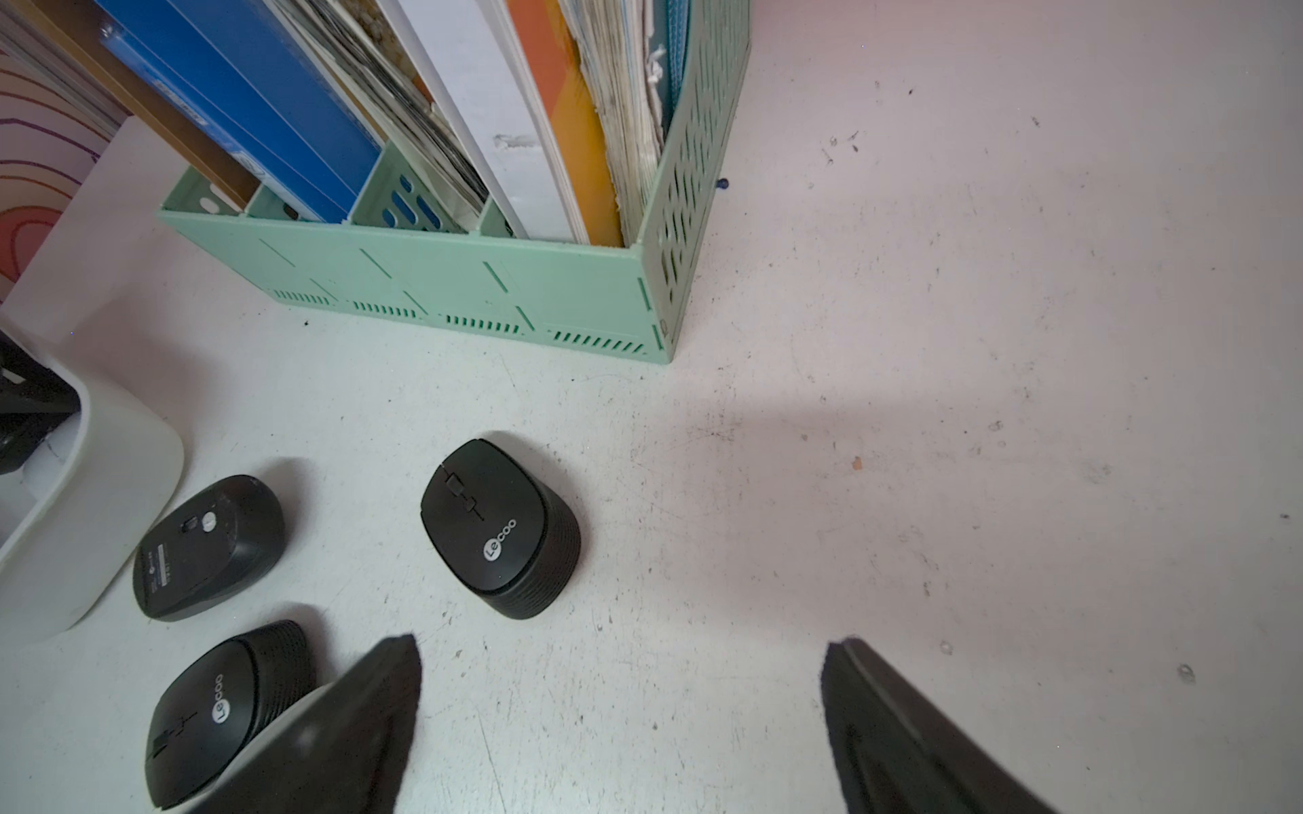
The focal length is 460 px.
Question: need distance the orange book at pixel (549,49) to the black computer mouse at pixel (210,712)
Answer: They're about 31.7cm apart.

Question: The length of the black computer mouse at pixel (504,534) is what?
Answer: I'd guess 9.1cm.

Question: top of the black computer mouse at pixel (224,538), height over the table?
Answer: Its top is 3.3cm up.

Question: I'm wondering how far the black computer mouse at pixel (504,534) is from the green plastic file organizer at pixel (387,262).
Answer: roughly 15.5cm

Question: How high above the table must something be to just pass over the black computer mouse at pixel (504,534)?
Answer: It reaches 3.0cm.

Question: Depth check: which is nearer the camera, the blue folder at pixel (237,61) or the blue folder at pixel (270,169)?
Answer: The closer one is the blue folder at pixel (237,61).

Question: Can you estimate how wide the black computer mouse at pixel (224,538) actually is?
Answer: Just about 6.2cm.

